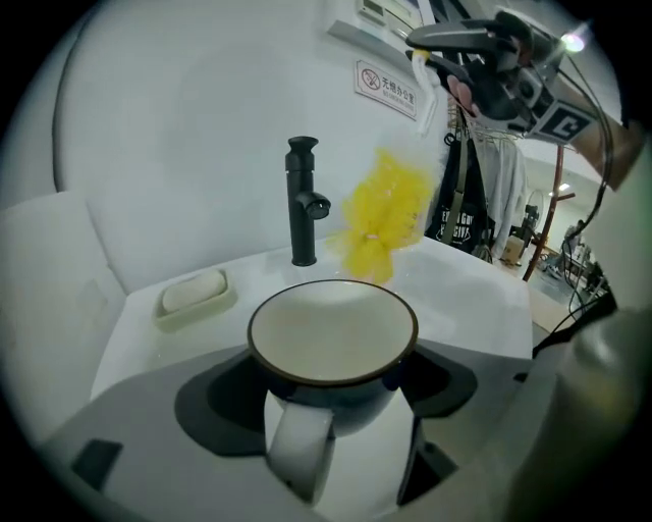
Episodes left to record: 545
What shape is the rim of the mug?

Round, like a circle

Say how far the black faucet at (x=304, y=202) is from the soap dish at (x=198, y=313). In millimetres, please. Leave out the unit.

193

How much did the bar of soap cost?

I can't tell the soap's price from a photo.

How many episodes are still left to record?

545 episodes

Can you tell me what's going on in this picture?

A gripper holds a mug in front of a white sink with a black faucet and a bar of soap, while another gripper at the upper right holds a yellow mesh item by a white cord.

